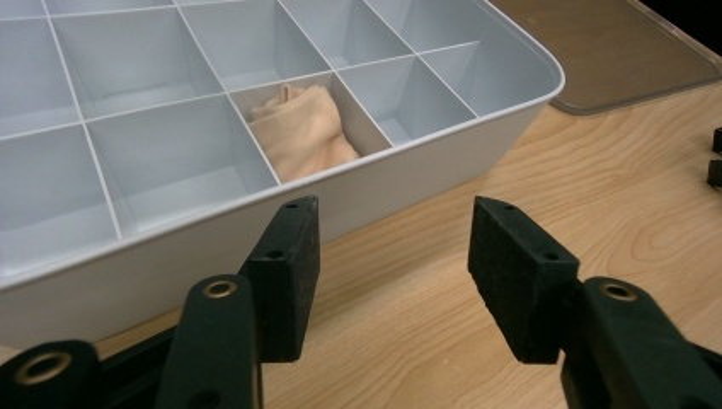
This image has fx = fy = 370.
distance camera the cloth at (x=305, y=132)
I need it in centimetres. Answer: 18.3 cm.
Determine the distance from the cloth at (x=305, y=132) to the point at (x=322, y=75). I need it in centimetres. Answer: 4.2 cm.
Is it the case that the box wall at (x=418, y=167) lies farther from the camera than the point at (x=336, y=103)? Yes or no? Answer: No.
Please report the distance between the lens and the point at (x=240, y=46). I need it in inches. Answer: 9.9 in.
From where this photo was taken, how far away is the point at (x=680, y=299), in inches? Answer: 9.4 in.
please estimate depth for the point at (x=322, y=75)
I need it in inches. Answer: 8.1 in.
